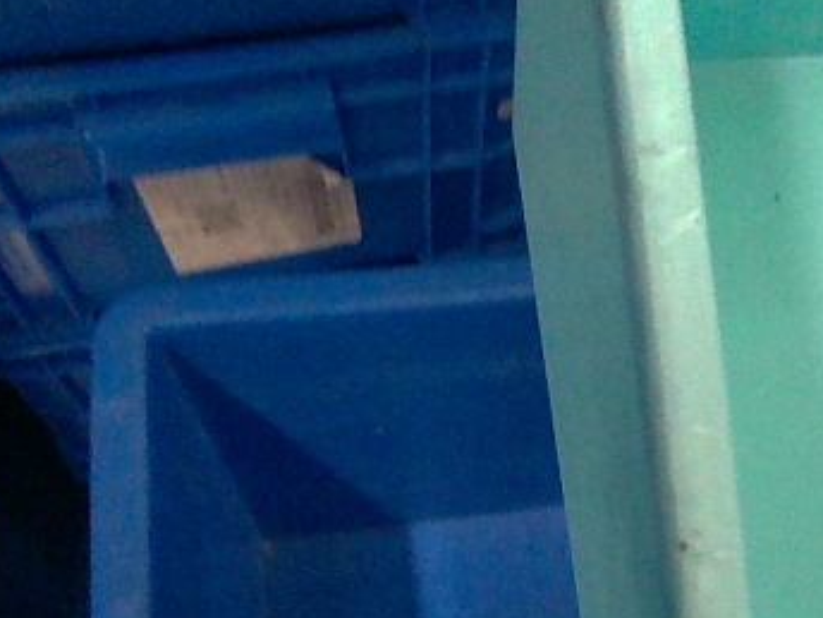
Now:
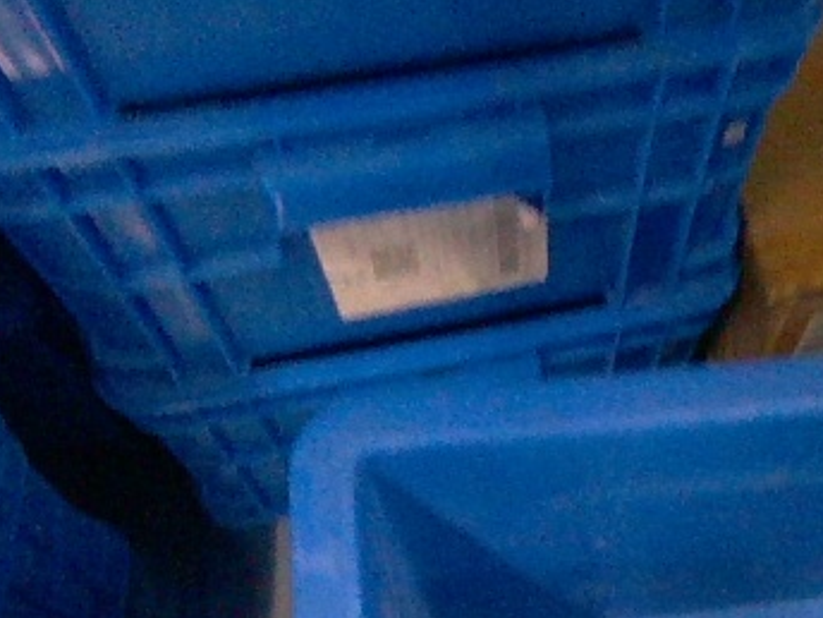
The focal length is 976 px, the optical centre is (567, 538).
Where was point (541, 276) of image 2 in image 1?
[357, 236]
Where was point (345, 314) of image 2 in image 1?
[180, 268]
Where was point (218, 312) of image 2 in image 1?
[59, 261]
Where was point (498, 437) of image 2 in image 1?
[265, 317]
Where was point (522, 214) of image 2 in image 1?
[326, 175]
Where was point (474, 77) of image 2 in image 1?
[266, 49]
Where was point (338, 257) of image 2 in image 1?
[165, 211]
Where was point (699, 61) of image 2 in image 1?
[458, 40]
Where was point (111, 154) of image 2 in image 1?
out of view
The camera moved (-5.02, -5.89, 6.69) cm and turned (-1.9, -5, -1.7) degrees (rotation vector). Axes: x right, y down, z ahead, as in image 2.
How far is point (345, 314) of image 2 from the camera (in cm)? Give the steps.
Match in image 1: (180, 268)
Lens distortion: small
With the camera's turn undone = (180, 268) rotated by (1.9, 5, 1.7) degrees = (281, 231)
Shift in y = 231 - 314 = -83 px
Pixels from centre = 231 - 538 = -307 px
Depth = (focal length × move down - pixels from centre × move ahead) / shift = (976 × (-5.89) - (-307) × 6.69) / (-83) = (-5748.64 - (-2053.83)) / (-83) = -3694.81 / (-83) = 44.5 cm
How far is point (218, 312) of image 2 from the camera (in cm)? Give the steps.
Match in image 1: (59, 261)
Lens distortion: small
With the camera's turn undone = (59, 261) rotated by (1.9, 5, 1.7) degrees = (167, 224)
Shift in y = 224 - 312 = -88 px
Pixels from centre = 224 - 538 = -314 px
Depth = (focal length × move down - pixels from centre × move ahead) / shift = (976 × (-5.89) - (-314) × 6.69) / (-88) = (-5748.64 - (-2100.66)) / (-88) = -3647.98 / (-88) = 41.5 cm
